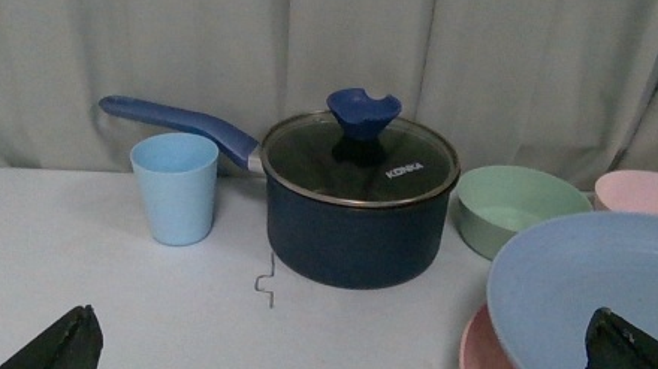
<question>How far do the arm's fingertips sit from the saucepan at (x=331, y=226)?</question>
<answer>I'd put it at 37.3 cm.</answer>
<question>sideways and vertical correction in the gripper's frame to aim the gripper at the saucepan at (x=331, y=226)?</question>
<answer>Go 3.5 cm right and 19.4 cm down.</answer>
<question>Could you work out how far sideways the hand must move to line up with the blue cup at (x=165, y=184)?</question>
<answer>For the blue cup at (x=165, y=184): 10.2 cm left.</answer>
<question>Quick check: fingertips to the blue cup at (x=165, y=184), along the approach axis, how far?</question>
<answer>Looks like 36.1 cm.</answer>
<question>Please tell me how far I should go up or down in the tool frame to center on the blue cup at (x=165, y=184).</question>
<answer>Move the gripper 18.1 cm down.</answer>
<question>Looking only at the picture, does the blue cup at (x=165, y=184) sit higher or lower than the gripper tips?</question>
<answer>The blue cup at (x=165, y=184) is higher in the picture.</answer>
